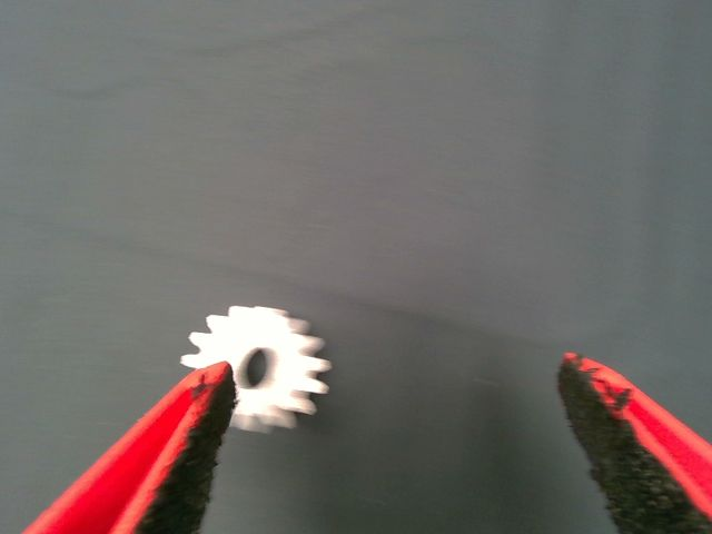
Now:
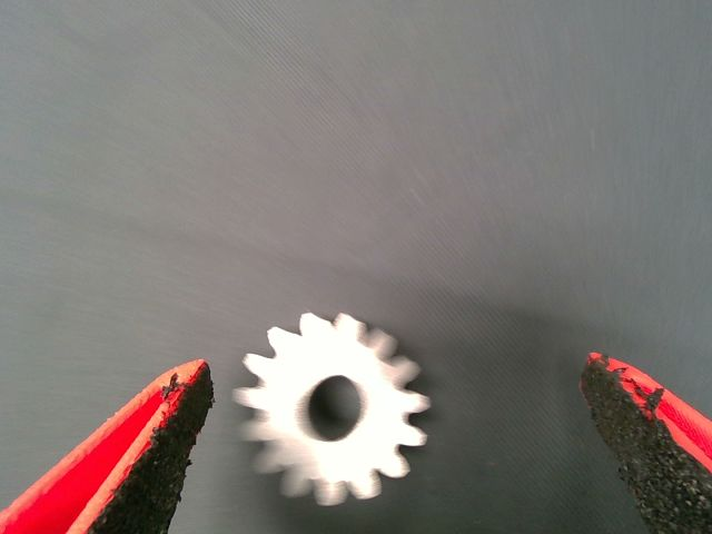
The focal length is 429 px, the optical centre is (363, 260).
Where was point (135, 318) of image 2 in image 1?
[103, 306]
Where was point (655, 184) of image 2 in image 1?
[488, 220]
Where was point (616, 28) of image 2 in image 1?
[469, 111]
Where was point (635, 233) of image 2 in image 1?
[474, 253]
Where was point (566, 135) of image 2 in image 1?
[433, 183]
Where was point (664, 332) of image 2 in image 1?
[488, 320]
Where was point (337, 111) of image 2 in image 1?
[271, 154]
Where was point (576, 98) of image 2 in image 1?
[441, 157]
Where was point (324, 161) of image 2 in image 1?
[259, 191]
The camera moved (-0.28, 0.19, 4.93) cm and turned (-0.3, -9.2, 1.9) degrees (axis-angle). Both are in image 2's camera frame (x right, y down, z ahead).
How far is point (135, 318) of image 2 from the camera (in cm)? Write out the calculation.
In image 1: (103, 306)
Lens distortion: small
Corrected for the turn = (103, 306) rotated by (0.3, 9.2, -1.9) degrees = (191, 307)
Shift in x = 191 − 135 = 56 px
Pixels from centre = 191 − 363 = -172 px
Depth = (focal length × move right − pixels from centre × move ahead) ÷ shift = (429 × (-0.28) − (-172) × 4.93) ÷ 56 = (-120.12 − (-847.96)) ÷ 56 = 727.84 ÷ 56 = 13.0 cm
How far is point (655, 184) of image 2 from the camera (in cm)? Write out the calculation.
In image 1: (488, 220)
Lens distortion: small
Corrected for the turn = (488, 220) rotated by (0.3, 9.2, -1.9) degrees = (566, 210)
Shift in x = 566 − 655 = -89 px
Pixels from centre = 566 − 363 = 203 px
Depth = (focal length × move right − pixels from centre × move ahead) ÷ shift = (429 × (-0.28) − 203 × 4.93) ÷ (-89) = (-120.12 − 1000.79) ÷ (-89) = -1120.91 ÷ (-89) = 12.6 cm
